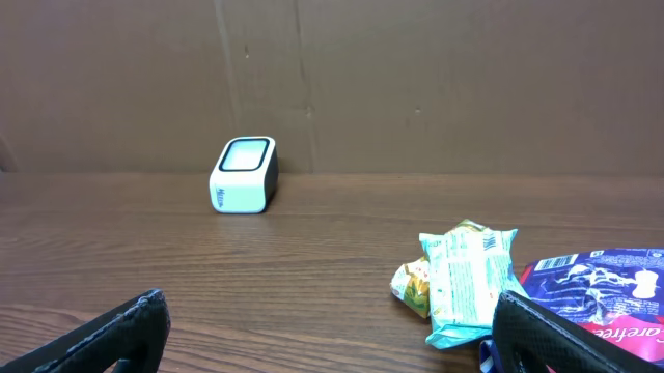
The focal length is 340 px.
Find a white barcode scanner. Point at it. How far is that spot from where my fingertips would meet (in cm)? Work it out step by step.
Where the fingertips would meet: pixel (328, 308), depth: about 9.5 cm
White barcode scanner: pixel (245, 172), depth: about 52.9 cm
Ahead = object depth - fingertip depth = 52.9 - 9.5 = 43.4 cm
Right of the fingertips: about -13.1 cm
Down from the fingertips: about -5.4 cm
Total distance = sqrt(ahead^2 + right^2 + down^2) = sqrt(43.4^2 + (-13.1)^2 + (-5.4)^2) = 45.7 cm
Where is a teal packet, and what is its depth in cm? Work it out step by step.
Position in the image: (471, 274)
Opposite edges: (429, 291), (520, 285)
Size in pixels = sqrt((520 - 429)^2 + (291 - 285)^2) = 91 px
Physical size: about 7.1 cm
Distance = focal length * physical size / size in pixels = 340 * 7.1 / 91 = 26.5 cm
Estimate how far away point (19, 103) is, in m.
0.75
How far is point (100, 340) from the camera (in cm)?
6.8
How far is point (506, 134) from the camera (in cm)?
57.7
